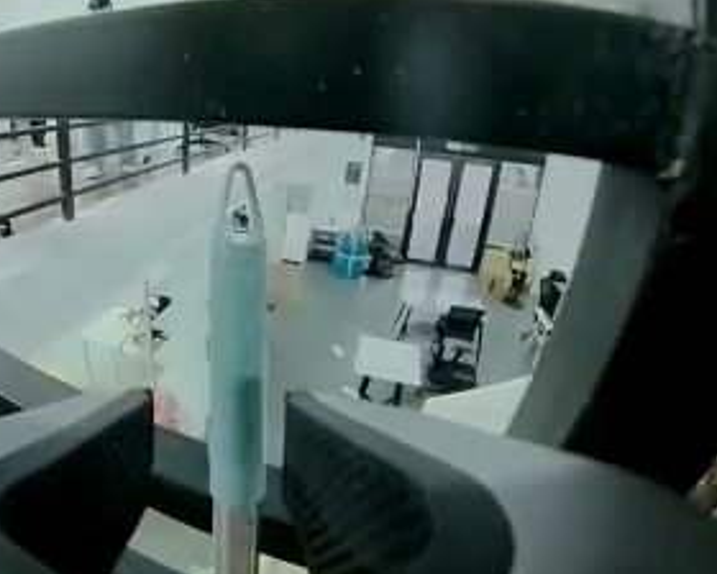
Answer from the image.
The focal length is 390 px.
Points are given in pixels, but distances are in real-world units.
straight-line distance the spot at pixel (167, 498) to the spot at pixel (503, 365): 5341 mm
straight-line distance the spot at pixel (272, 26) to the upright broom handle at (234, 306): 65 mm
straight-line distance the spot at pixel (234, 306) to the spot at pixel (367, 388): 4645 mm
